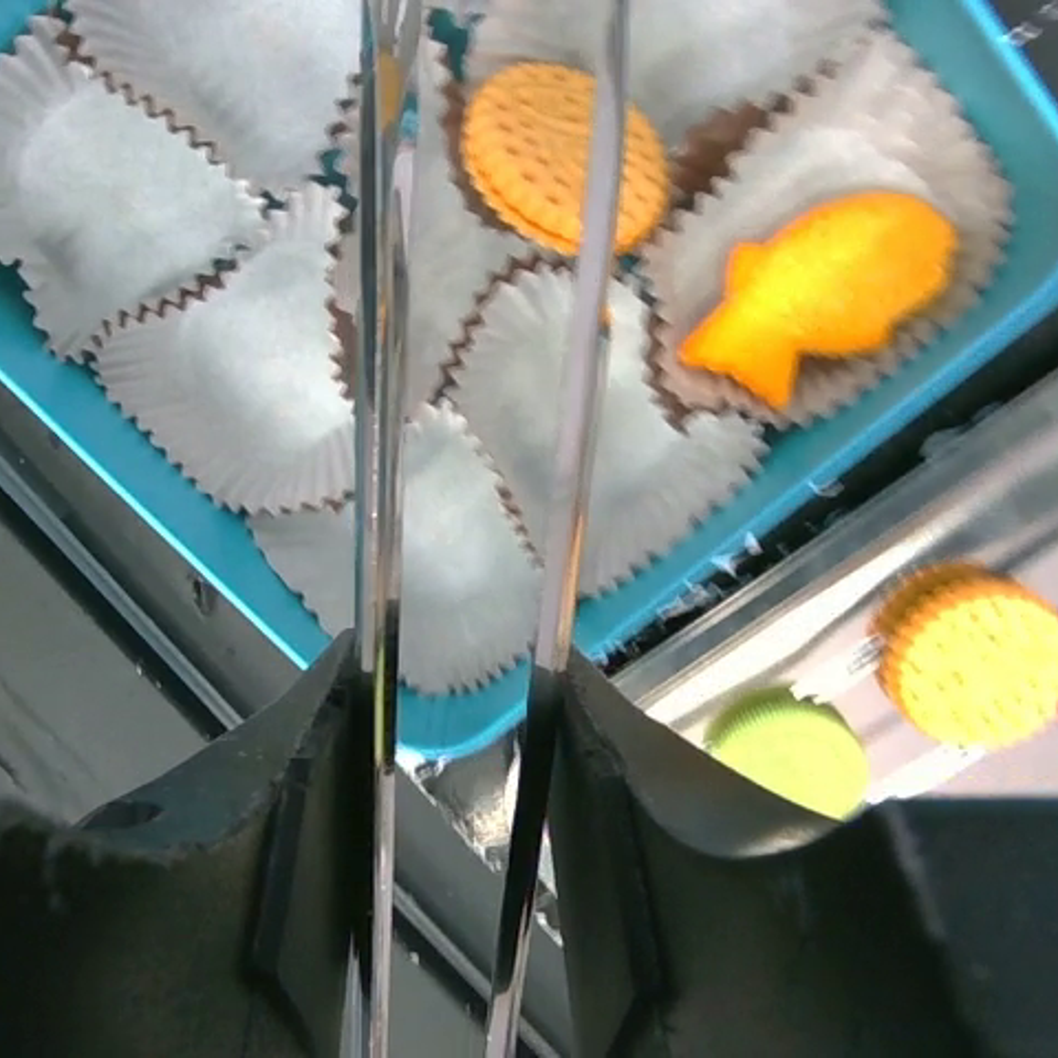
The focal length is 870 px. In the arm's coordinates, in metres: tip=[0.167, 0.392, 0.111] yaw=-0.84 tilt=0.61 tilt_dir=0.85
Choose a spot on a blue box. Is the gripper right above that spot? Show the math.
Blue box: at (957, 34)
Going straight down, the gripper lands at: (482, 534)
Gap right in the image ≈ 0.091 m
Gap up in the image ≈ 0.106 m
Image right, in the arm's axes = (cos(yaw), sin(yaw)) = (cos(-0.84), sin(-0.84)) = (0.667, -0.745)
Image up, in the arm's axes = (-sin(yaw), cos(yaw)) = (0.745, 0.667)
Move = gap right * image right + gap up * image up = 0.091 * (0.667, -0.745) + 0.106 * (0.745, 0.667) = (0.140, 0.003) m
Goal = tip + move = (0.167, 0.392) + (0.140, 0.003) = (0.307, 0.395) m
Length of the move = sqrt(0.140^2 + 0.003^2) = 0.140 m
Lined up (within 0.02 m)? 0.140 >= 0.02, so no
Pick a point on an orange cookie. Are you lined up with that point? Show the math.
Orange cookie: at (977, 651)
Going straight down, the gripper lands at: (482, 534)
Gap right in the image ≈ 0.133 m
Gap up in the image ≈ -0.033 m
Image right, in the arm's axes = (cos(yaw), sin(yaw)) = (cos(-0.84), sin(-0.84)) = (0.667, -0.745)
Image up, in the arm's axes = (-sin(yaw), cos(yaw)) = (0.745, 0.667)
Move = gap right * image right + gap up * image up = 0.133 * (0.667, -0.745) + (-0.033) * (0.745, 0.667) = (0.064, -0.121) m
Goal = tip + move = (0.167, 0.392) + (0.064, -0.121) = (0.231, 0.271) m
Length of the move = sqrt(0.064^2 + (-0.121)^2) = 0.137 m
Lined up (within 0.02 m)? 0.137 >= 0.02, so no
